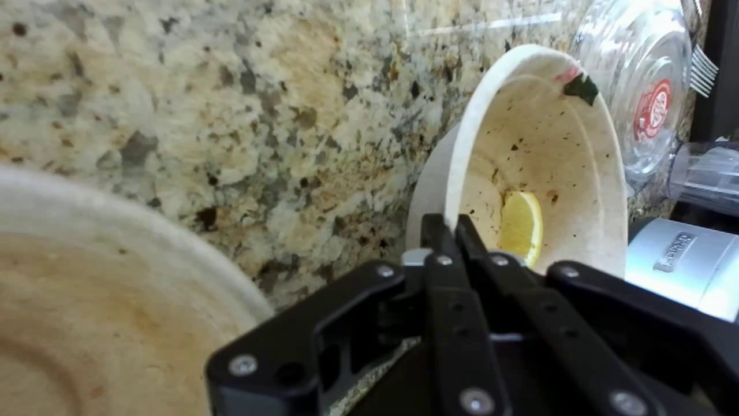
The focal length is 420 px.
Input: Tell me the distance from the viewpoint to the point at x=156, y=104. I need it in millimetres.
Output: About 149 mm from the camera.
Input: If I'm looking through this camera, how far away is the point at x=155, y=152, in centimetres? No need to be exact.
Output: I'd estimate 15 cm.
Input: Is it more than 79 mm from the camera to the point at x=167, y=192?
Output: Yes
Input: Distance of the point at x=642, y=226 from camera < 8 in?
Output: No
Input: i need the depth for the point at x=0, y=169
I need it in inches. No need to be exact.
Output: About 5 in from the camera.
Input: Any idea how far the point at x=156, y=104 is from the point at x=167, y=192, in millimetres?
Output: 32 mm
